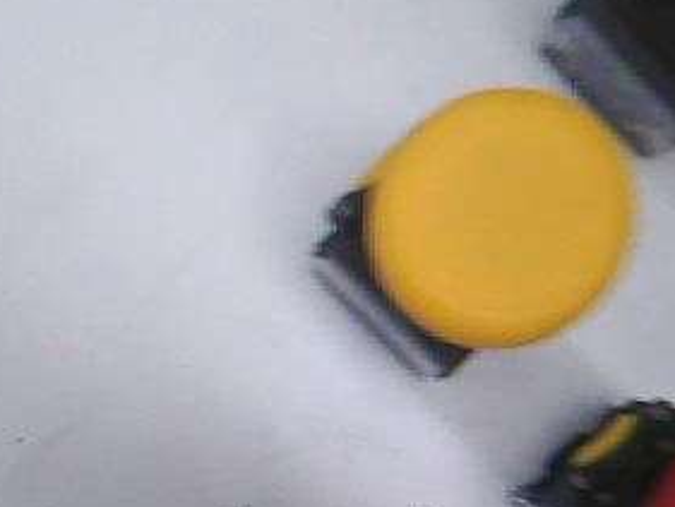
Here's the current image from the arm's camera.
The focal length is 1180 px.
(1) Judging by the image, how wide do you think the yellow button near (503, 203) is?
Solution: 39 millimetres
(2) Guess how far the yellow button near (503, 203) is from the lens.
Solution: 168 millimetres
